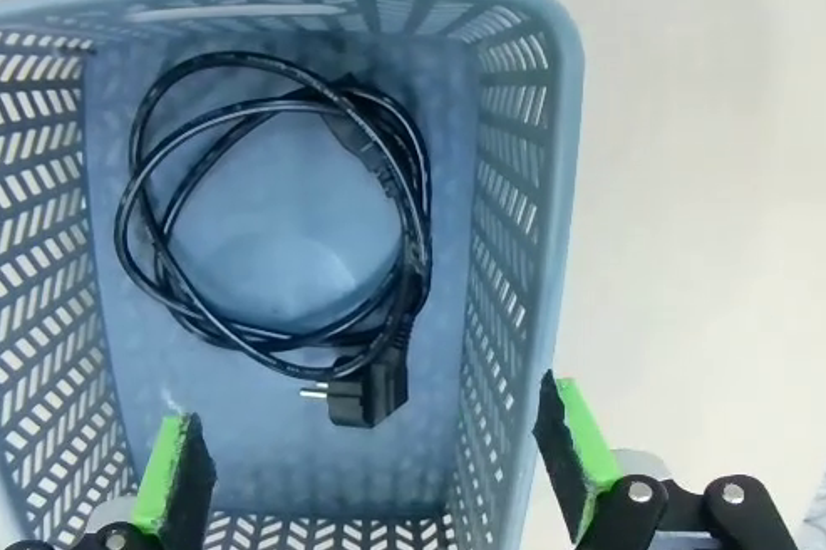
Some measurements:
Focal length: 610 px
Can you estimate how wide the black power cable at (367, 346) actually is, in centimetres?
14.9
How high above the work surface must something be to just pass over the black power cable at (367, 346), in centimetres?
2.2
